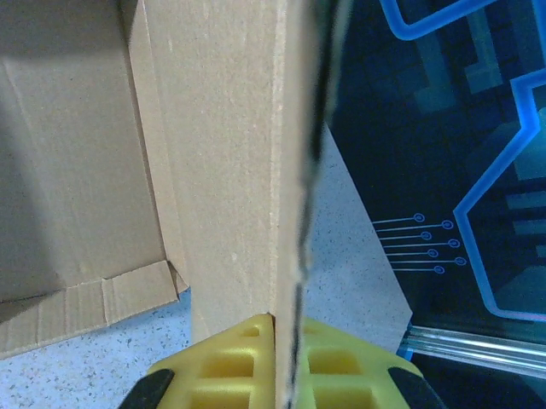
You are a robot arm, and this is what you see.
distant one of the surface at (512, 382), the surface at (525, 219): the surface at (512, 382)
distant one of the surface at (484, 86), the surface at (502, 261): the surface at (502, 261)
distant one of the surface at (419, 132), the surface at (76, 290): the surface at (419, 132)
the surface at (323, 170) depth (from camera): 521 millimetres
